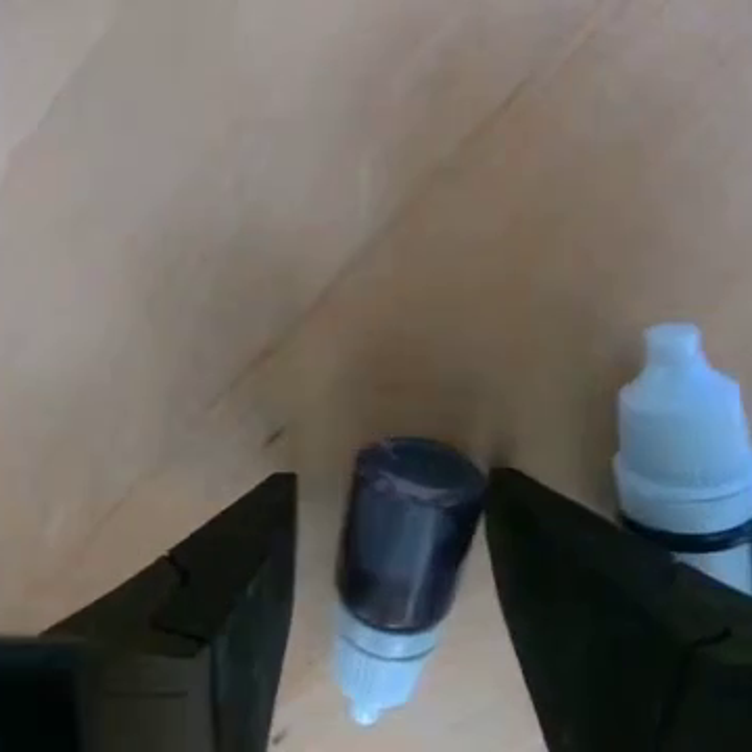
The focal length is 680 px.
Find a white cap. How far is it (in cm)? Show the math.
Position in the image: (688, 458)
Opposite edges: (688, 324), (688, 533)
Span in pixels = 533 - 324 = 209 px
True span: about 2.8 cm
Depth = focal length * true span / span in pixels = 680 * 2.8 / 209 = 9.1 cm
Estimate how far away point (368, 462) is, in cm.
9.5
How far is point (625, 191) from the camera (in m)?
0.09
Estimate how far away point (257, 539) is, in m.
0.08
